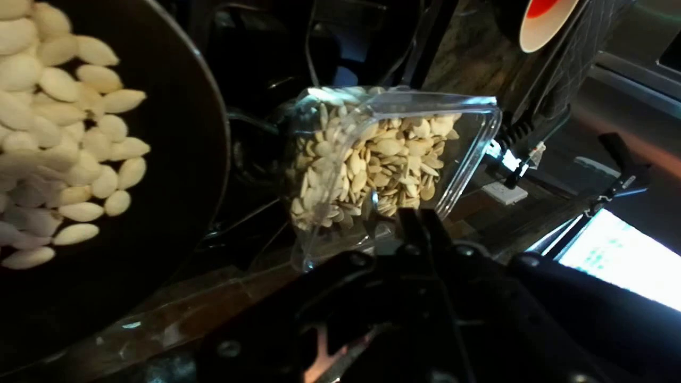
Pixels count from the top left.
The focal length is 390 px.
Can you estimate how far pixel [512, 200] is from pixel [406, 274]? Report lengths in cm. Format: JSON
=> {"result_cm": 79.9}
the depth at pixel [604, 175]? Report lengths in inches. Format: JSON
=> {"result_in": 34.4}
